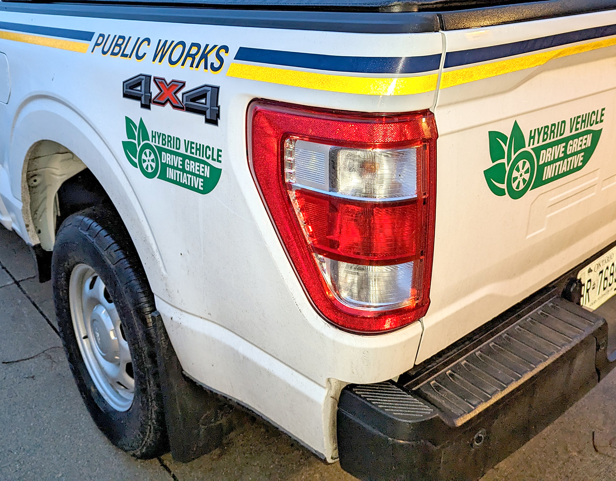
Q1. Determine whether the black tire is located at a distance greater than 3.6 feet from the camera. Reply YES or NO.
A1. YES.

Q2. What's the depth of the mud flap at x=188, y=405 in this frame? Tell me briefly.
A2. Somewhere near 7.5 feet.

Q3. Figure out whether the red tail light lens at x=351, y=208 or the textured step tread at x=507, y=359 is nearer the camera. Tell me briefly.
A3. The red tail light lens, I think.

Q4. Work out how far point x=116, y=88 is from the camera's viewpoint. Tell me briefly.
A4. I'd say 6.9 feet.

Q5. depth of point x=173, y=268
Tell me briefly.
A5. The camera is 6.8 feet from point x=173, y=268.

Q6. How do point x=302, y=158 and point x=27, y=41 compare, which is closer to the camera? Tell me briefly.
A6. Point x=302, y=158, it seems.

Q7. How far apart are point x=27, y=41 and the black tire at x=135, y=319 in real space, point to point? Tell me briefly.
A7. Roughly 2.9 feet.

